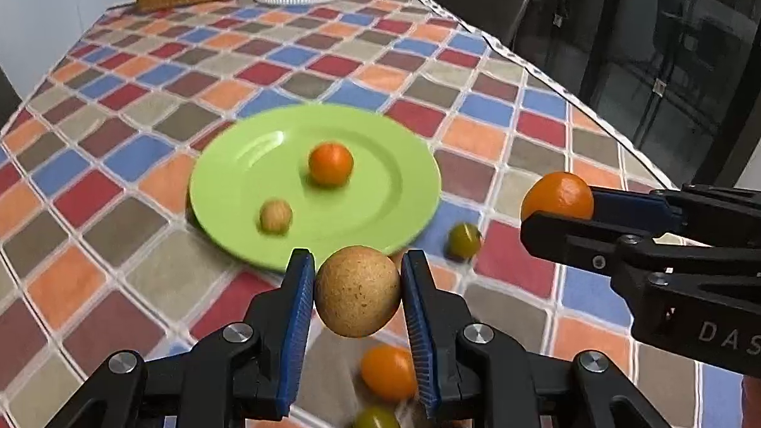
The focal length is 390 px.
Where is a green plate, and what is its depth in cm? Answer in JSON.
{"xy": [394, 218], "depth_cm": 30.2}
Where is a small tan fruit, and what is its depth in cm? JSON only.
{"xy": [276, 216], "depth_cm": 28.4}
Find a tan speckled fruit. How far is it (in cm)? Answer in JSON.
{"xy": [357, 289], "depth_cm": 10.6}
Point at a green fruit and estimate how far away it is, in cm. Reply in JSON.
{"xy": [373, 427], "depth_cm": 16.7}
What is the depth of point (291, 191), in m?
0.337
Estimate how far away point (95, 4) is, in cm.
154.1
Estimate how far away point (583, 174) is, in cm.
38.0
